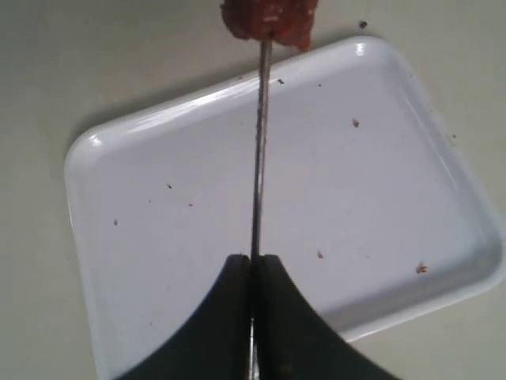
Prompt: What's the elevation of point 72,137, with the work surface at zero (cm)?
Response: 0.0 cm

